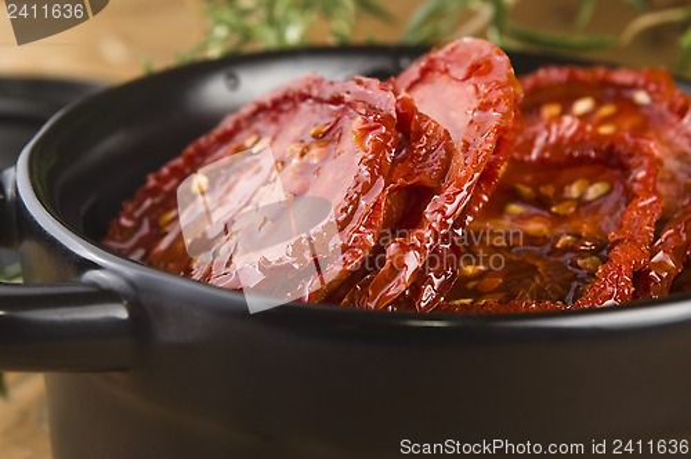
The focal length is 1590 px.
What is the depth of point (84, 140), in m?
0.268
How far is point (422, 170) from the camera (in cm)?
22.2
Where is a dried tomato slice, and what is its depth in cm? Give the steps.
Position in the image: (306, 163)
Edge pixels: (120, 252), (394, 125)
Apparent span = sqrt((394 - 120)**2 + (252 - 125)**2) = 302 px
Physical span ~ 4.5 cm
Distance from the camera = focal length * physical span / apparent span = 1590 * 4.5 / 302 = 23.7 cm
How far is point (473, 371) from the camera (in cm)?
19.9
